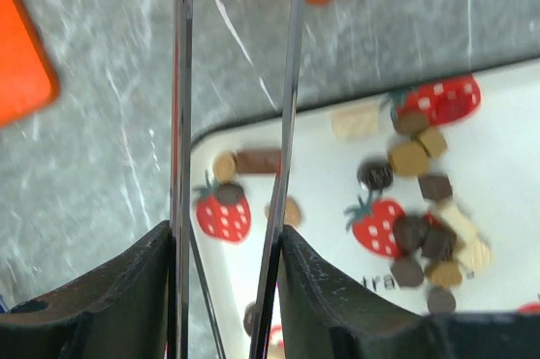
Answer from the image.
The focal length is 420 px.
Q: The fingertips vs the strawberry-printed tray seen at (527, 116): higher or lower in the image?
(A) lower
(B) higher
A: A
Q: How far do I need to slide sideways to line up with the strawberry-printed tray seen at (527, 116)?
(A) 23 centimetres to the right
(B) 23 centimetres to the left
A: A
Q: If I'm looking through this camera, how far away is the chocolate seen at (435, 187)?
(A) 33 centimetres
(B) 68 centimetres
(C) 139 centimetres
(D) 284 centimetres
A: A
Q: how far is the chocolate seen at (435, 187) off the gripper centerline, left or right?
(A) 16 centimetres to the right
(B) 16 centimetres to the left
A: A
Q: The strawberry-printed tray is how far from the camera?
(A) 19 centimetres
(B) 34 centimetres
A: B
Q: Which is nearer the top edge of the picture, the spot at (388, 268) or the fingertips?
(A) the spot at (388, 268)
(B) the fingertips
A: B
